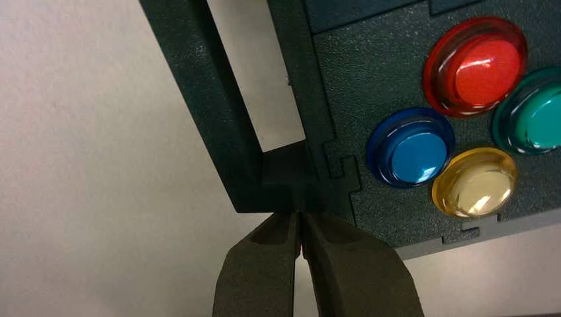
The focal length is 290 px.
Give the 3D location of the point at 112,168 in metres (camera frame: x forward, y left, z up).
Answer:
(0.210, 0.123, -0.006)

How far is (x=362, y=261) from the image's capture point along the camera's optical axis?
0.252 feet

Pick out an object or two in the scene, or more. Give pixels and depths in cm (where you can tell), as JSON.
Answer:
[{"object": "blue button", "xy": [411, 150]}, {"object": "dark teal end handle", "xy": [225, 132], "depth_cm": 9.9}]

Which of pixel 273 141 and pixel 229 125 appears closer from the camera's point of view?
pixel 229 125

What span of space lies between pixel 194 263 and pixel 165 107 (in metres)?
0.142

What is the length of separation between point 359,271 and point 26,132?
236 millimetres

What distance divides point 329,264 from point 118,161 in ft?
0.607

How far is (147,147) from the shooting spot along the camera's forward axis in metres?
0.204

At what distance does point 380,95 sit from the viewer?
10.1 centimetres

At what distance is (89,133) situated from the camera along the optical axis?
19.8 cm

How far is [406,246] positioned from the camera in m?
0.135

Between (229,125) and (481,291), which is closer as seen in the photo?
(229,125)

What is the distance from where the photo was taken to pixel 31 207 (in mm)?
224

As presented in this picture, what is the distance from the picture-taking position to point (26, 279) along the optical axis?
258 millimetres

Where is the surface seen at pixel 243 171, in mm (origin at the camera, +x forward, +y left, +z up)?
(106, 13, -4)

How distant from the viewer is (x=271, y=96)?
0.190 metres

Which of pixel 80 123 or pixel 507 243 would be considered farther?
pixel 507 243

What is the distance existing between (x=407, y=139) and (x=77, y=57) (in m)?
0.194
